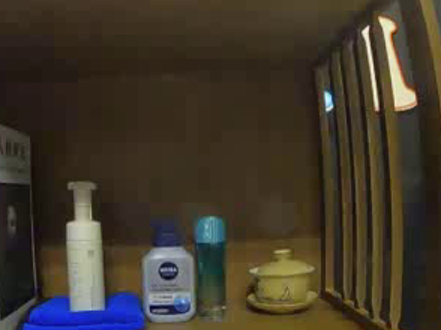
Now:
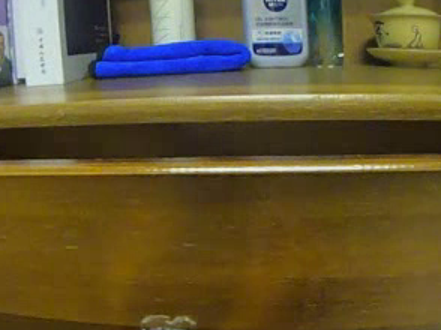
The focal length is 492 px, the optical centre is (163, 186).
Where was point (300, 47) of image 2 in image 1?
[188, 307]
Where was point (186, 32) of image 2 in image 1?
[96, 296]
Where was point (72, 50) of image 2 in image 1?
[4, 311]
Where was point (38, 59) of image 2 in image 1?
out of view
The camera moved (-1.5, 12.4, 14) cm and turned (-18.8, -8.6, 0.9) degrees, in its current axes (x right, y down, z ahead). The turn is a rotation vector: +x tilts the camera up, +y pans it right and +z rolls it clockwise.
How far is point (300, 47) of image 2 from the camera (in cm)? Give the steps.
Same point in image 1: (188, 307)
Lens distortion: too large to triangulate
Depth: about 44.9 cm
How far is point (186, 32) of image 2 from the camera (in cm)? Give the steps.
Same point in image 1: (96, 296)
Lens distortion: too large to triangulate
Depth: about 46.5 cm
